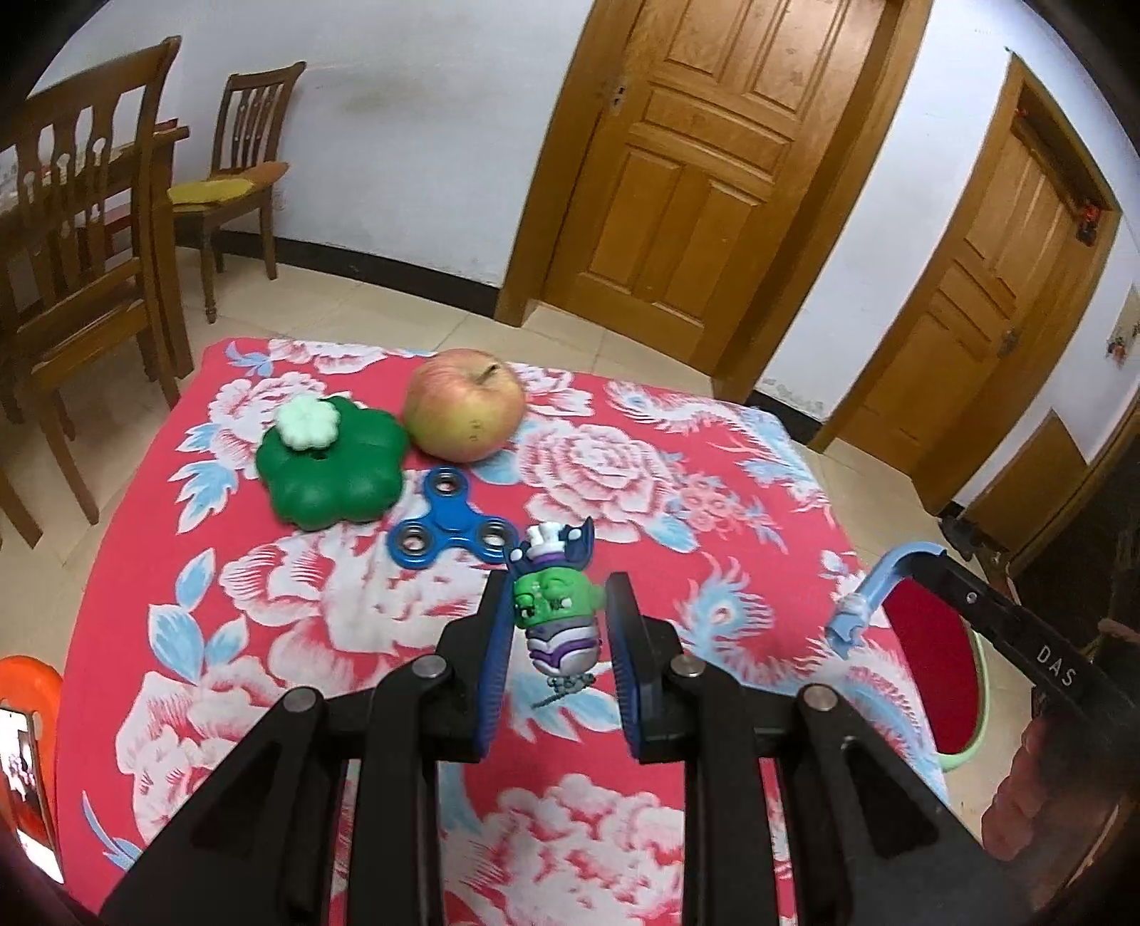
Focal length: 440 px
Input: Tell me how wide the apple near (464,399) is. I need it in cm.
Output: 6.7cm
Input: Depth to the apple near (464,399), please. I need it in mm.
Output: 232mm
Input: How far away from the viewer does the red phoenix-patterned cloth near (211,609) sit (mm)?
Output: 158mm
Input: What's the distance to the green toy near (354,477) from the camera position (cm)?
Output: 21.5cm
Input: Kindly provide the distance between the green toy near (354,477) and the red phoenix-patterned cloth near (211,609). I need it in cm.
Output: 10.8cm
